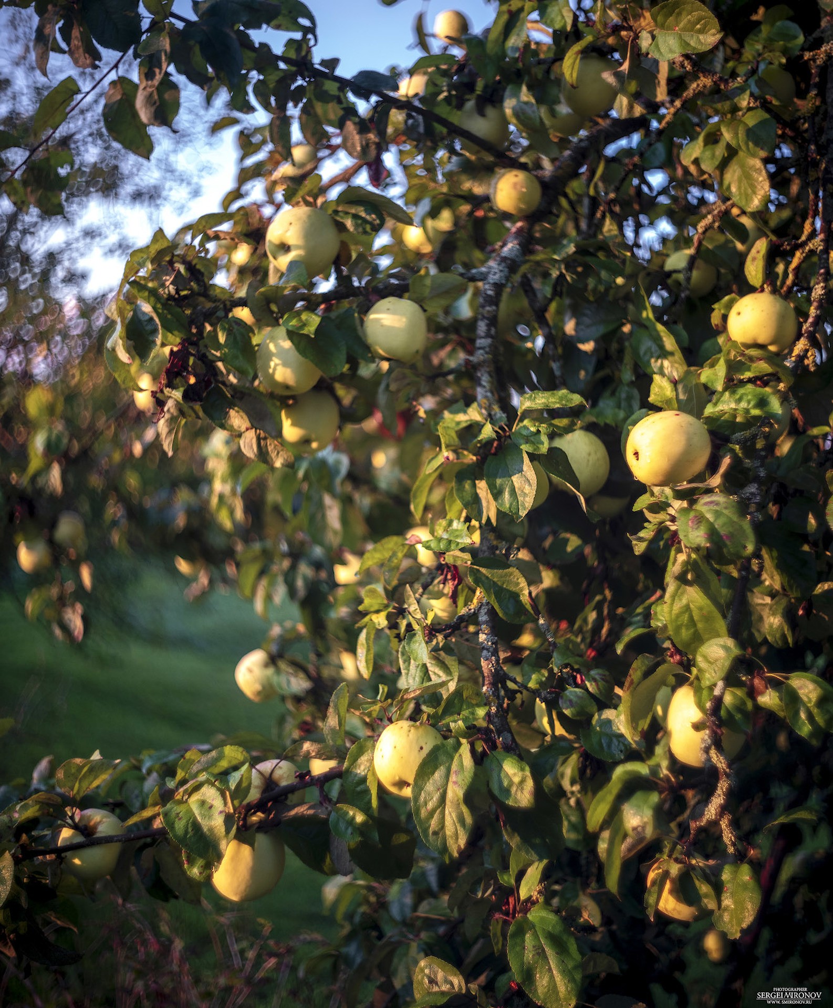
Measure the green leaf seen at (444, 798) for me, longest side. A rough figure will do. 4 inches
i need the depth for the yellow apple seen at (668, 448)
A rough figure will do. 32 inches
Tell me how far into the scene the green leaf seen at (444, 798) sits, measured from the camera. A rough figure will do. 31 inches
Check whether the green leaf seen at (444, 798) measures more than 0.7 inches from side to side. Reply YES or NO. YES
